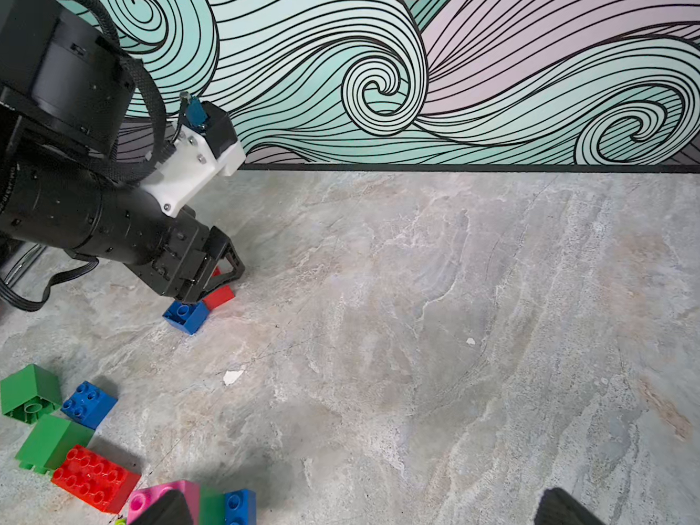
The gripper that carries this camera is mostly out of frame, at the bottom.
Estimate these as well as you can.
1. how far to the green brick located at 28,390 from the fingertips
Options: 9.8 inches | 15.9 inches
15.9 inches
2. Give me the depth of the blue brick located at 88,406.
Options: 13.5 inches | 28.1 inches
13.5 inches
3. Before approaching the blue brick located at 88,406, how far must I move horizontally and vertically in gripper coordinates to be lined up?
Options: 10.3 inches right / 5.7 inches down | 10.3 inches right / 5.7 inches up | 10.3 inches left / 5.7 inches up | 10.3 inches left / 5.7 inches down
10.3 inches left / 5.7 inches down
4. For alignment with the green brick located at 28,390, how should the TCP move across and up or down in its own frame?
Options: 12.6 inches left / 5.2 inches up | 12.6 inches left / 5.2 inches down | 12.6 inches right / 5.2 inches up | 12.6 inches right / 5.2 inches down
12.6 inches left / 5.2 inches down
